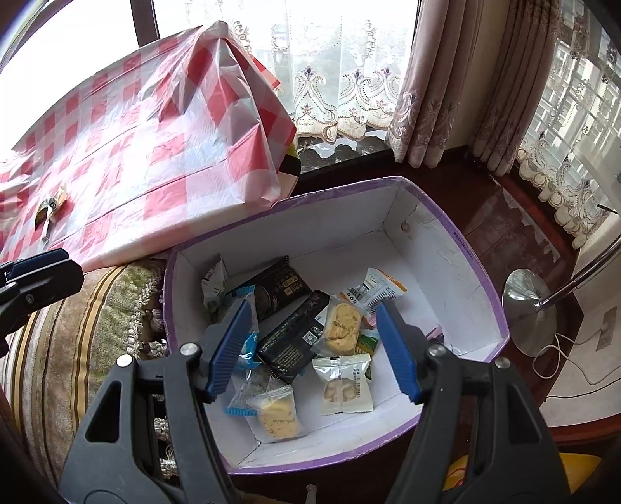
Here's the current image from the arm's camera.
Q: how far is it the surface at x=403, y=327 to the surface at x=221, y=247
A: 237 millimeters
Q: Judging by depth only, is the surface at x=221, y=247 nearer to the viewer than the surface at x=153, y=73? Answer yes or no.
A: yes
Q: For this image, is the camera closer to the surface at x=220, y=241 or not, when compared with the surface at x=217, y=201? Answer yes or no.
A: no
